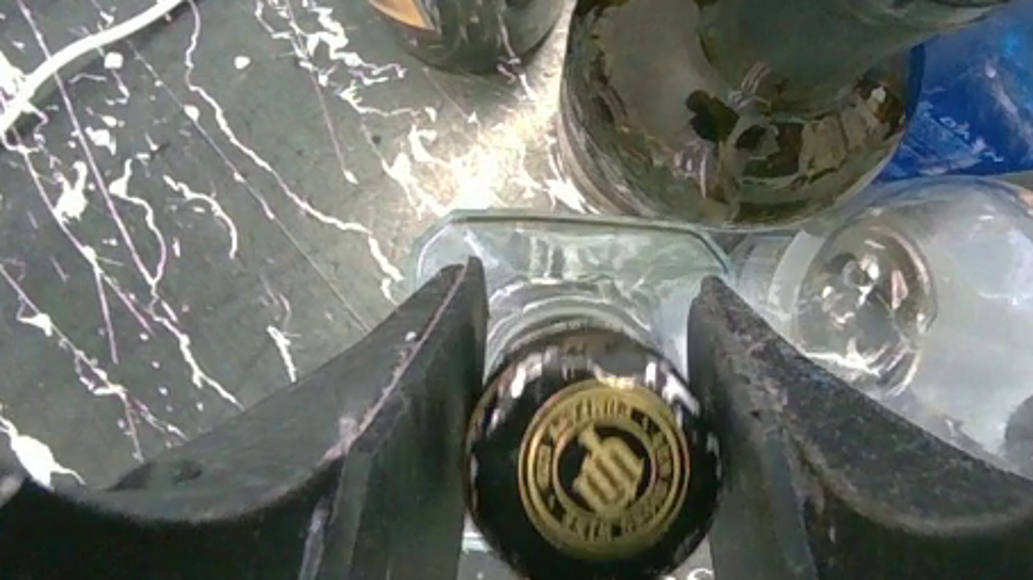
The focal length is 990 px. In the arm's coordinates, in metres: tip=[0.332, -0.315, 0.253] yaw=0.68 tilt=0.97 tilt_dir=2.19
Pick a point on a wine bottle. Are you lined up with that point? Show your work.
Wine bottle: at (590, 433)
Going straight down, the gripper lands at: (581, 285)
Offset right in the picture: about -0.002 m
Offset up in the picture: about -0.015 m
Picture right, in the arm's axes = (cos(yaw), sin(yaw)) = (cos(0.68), sin(0.68)) = (0.778, 0.629)
Picture up, in the arm's axes = (-sin(yaw), cos(yaw)) = (-0.629, 0.778)
Move = offset right * picture right + offset up * picture up = -0.002 * (0.778, 0.629) + (-0.015) * (-0.629, 0.778) = (0.008, -0.013) m
Goal = tip + move = (0.332, -0.315) + (0.008, -0.013) = (0.340, -0.328) m
Length of the move = sqrt(0.008^2 + (-0.013)^2) = 0.015 m
Lined up (within 0.02 m)? 0.015 < 0.02, so yes
